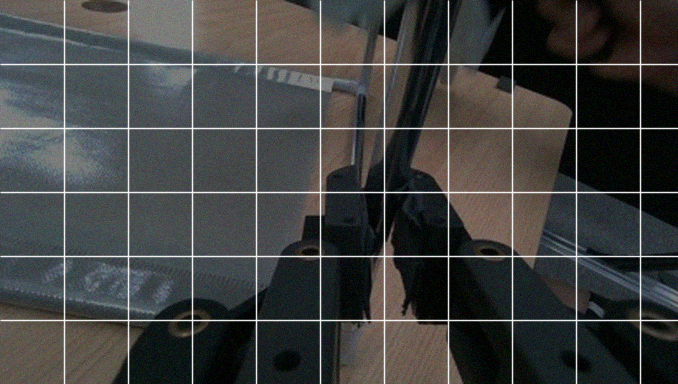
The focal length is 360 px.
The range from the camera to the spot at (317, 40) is 46 cm.
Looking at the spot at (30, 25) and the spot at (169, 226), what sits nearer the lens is the spot at (169, 226).
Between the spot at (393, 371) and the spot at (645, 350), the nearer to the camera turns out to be the spot at (645, 350).
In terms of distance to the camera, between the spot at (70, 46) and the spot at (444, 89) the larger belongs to the spot at (444, 89).
